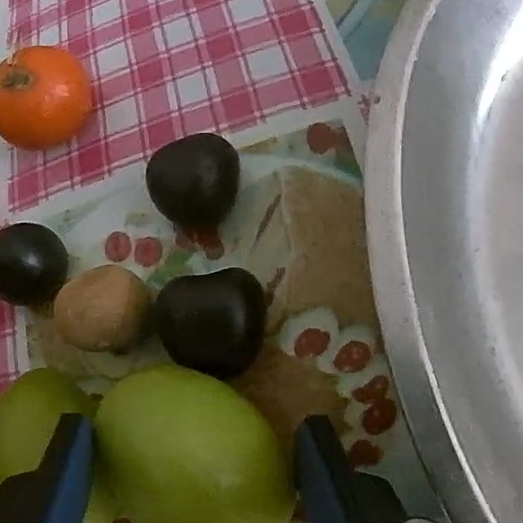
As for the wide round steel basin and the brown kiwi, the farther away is the brown kiwi.
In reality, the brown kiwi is 1 in wide.
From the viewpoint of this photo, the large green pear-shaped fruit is 4 in away.
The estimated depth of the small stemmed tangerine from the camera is 6 in.
